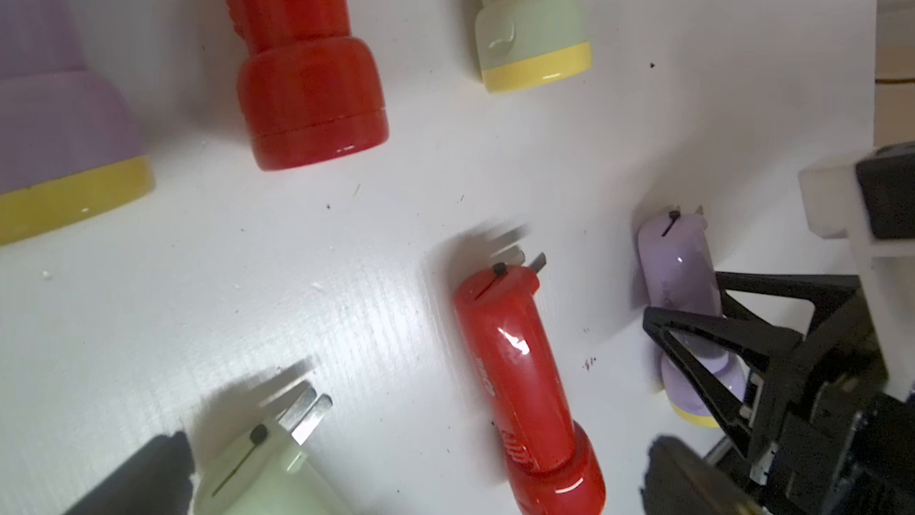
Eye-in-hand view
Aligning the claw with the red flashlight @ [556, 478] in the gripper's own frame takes 6.4 centimetres right and 11.8 centimetres down.
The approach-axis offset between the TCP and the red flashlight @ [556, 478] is 7.6 centimetres.
